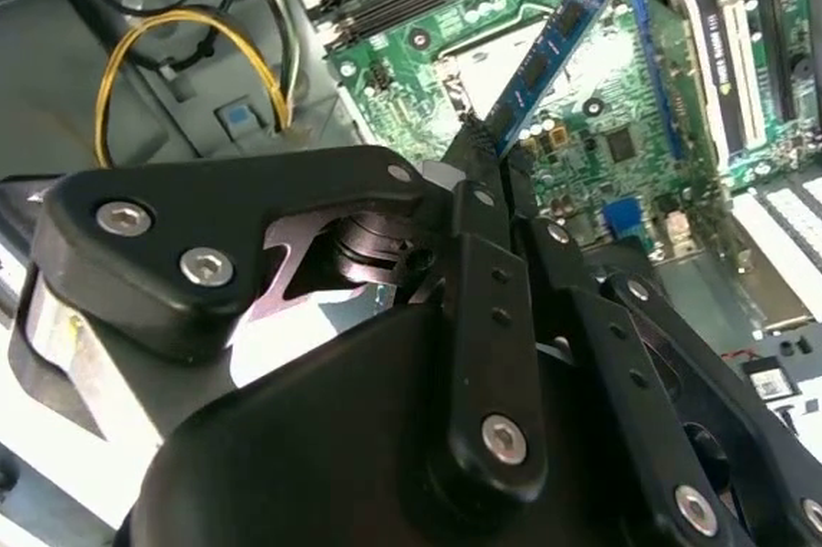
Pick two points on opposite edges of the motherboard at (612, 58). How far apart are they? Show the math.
Real span ≈ 25.7 cm
Endpoints: (335, 72), (809, 49)
Span in pixels = √((809 − 335)² + (72 − 49)²) = 475 px
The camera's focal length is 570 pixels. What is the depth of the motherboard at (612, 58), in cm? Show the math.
Depth = focal length × real span ÷ span in pixels = 570 × 25.7 ÷ 475 = 30.8 cm
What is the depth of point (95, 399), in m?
0.07
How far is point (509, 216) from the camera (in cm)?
13.3
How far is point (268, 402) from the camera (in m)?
0.06
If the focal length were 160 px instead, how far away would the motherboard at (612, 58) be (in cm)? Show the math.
Depth = focal length × real span ÷ span in pixels = 160 × 25.7 ÷ 475 = 8.7 cm
